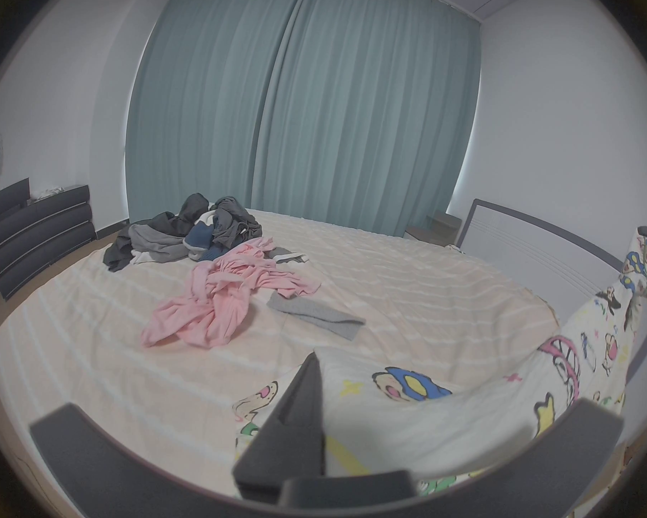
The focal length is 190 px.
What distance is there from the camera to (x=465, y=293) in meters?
0.64

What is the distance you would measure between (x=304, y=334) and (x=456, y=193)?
1.78 metres

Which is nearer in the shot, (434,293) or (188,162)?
(434,293)

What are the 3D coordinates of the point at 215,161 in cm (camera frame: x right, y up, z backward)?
(-89.0, 80.3, -128.5)

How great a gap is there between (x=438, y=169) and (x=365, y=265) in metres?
1.31

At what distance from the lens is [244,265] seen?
1.472ft

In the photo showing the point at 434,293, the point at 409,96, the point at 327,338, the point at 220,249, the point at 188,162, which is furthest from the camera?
the point at 188,162

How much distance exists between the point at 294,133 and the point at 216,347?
1434mm

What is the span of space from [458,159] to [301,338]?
187.0cm

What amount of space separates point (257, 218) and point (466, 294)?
111.8 cm

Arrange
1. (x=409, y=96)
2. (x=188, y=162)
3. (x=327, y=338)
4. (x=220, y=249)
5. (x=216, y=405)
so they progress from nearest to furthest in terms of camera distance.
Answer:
(x=216, y=405)
(x=327, y=338)
(x=220, y=249)
(x=409, y=96)
(x=188, y=162)

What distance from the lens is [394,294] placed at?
577 mm

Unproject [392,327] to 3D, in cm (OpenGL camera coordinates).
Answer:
(16.8, -16.7, -41.6)

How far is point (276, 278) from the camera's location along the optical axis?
1.550 feet

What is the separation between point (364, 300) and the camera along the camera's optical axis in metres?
0.49

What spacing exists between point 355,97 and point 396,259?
1.23 metres

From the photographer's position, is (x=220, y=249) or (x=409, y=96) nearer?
(x=220, y=249)

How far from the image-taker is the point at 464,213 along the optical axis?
1288mm

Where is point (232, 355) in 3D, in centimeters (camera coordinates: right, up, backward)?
(-16.3, -17.2, -28.8)

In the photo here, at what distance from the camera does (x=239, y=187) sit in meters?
1.37

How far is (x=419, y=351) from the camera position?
0.35 metres

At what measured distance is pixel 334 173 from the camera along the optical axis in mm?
1336
